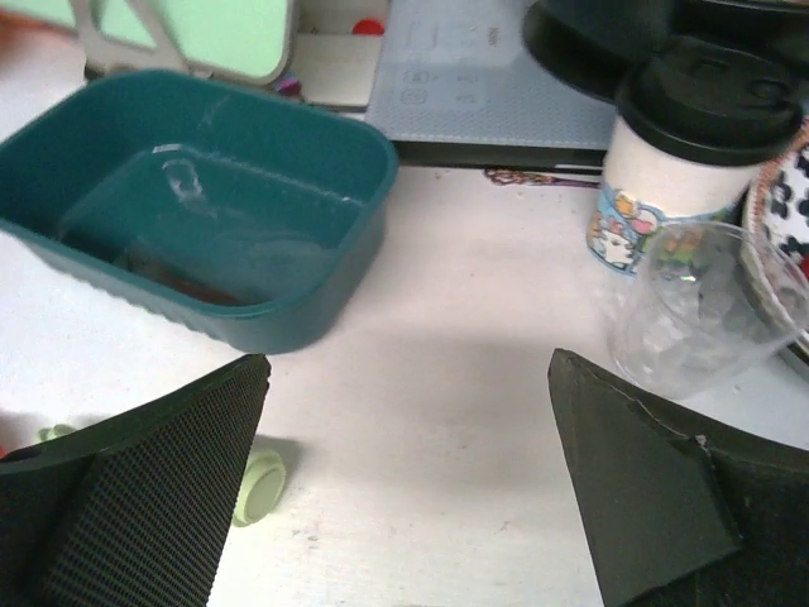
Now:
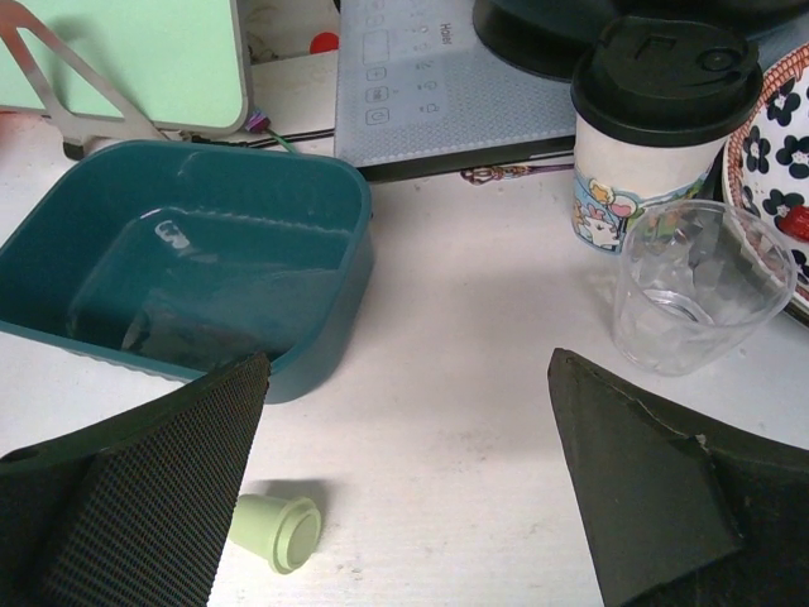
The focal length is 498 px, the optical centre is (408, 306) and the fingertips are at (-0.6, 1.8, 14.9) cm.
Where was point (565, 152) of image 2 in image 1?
[592, 168]
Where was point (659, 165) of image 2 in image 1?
[691, 182]
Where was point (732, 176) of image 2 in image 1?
[756, 212]
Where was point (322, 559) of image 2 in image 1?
[279, 521]
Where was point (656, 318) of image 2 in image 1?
[667, 330]
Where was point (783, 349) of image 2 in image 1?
[777, 393]
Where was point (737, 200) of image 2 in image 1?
[757, 235]
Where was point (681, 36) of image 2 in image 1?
[734, 63]
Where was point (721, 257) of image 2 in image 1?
[731, 292]
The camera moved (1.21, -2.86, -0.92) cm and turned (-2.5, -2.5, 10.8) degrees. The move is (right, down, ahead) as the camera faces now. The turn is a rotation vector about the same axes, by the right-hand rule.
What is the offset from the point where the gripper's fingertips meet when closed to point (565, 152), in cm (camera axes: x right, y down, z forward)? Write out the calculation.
In image 1: (592, 168)
Lens distortion: small
Corrected for the turn = (592, 168) rotated by (2.5, 2.5, -10.8) degrees = (588, 107)
Disparity in y = 107 - 152 = -45 px
Pixels from centre = 107 - 306 = -199 px
Depth = (focal length * move down - pixels from centre * move ahead) / disparity = (498 * (-2.86) - (-199) * (-0.92)) / (-45) = (-1424.28 - 183.08) / (-45) = -1607.36 / (-45) = 35.7 cm
Right of the camera = (x - centre x) * depth / focal length = (565 - 408) * 35.7 / 498 = 11.3 cm
Down from the camera = (y - centre y) * depth / focal length = (152 - 306) * 35.7 / 498 = -11.0 cm
From the fingertips = (right, down, depth) - fingertips = (11.3, -11.0, 35.7) - (-0.6, 1.8, 14.9) = (11.9, -12.8, 20.8) cm
Would the fingertips close on that exact spot? no
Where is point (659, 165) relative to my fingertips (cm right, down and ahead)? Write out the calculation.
In image 1: (691, 182)
Lens distortion: small
Corrected for the turn = (691, 182) rotated by (2.5, 2.5, -10.8) degrees = (693, 100)
Disparity in y = 100 - 165 = -65 px
Pixels from centre = 100 - 306 = -206 px
Depth = (focal length * move down - pixels from centre * move ahead) / disparity = (498 * (-2.86) - (-206) * (-0.92)) / (-65) = (-1424.28 - 189.52) / (-65) = -1613.8 / (-65) = 24.8 cm
Right of the camera = (x - centre x) * depth / focal length = (659 - 408) * 24.8 / 498 = 12.5 cm
Down from the camera = (y - centre y) * depth / focal length = (165 - 306) * 24.8 / 498 = -7.0 cm
From the fingertips = (right, down, depth) - fingertips = (12.5, -7.0, 24.8) - (-0.6, 1.8, 14.9) = (13.1, -8.8, 9.9) cm
Would the fingertips close on that exact spot? no
